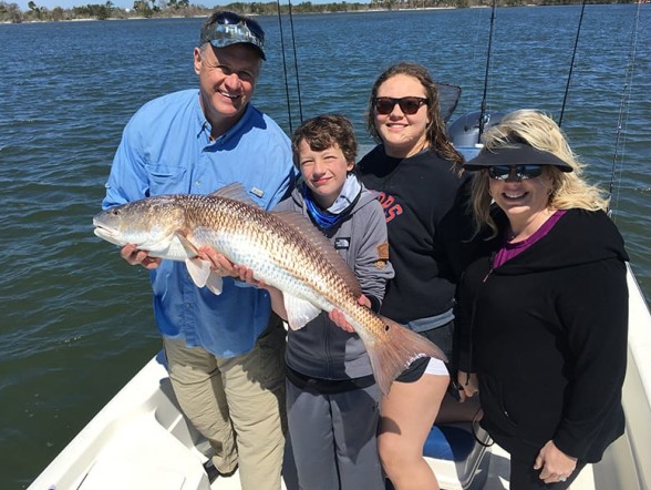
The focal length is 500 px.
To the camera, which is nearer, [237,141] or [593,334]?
[593,334]

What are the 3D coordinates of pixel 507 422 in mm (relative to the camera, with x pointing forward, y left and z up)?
(2703, -990, -966)

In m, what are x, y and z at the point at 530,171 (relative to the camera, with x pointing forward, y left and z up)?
(2.37, -0.98, 0.35)

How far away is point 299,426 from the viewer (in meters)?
3.01

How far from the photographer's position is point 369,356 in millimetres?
2751

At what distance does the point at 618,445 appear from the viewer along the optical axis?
3.36 metres

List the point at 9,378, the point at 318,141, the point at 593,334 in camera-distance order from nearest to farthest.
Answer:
1. the point at 593,334
2. the point at 318,141
3. the point at 9,378

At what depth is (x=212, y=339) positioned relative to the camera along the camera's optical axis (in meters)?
3.22

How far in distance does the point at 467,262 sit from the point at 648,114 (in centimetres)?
1636

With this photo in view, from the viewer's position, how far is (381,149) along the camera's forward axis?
319cm

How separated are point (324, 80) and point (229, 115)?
21.1m

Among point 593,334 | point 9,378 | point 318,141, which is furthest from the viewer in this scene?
point 9,378

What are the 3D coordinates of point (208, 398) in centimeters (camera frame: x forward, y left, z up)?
(367, 86, -113)

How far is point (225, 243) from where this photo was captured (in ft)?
9.57

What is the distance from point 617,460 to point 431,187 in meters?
2.26

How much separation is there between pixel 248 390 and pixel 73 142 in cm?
1431

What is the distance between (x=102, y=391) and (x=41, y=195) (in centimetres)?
705

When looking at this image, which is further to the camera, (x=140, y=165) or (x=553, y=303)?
(x=140, y=165)

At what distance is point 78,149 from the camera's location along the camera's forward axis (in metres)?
14.6

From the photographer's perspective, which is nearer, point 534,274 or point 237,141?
point 534,274

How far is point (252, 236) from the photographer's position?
288cm

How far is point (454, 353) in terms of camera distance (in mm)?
3022

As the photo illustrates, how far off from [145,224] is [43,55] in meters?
42.0
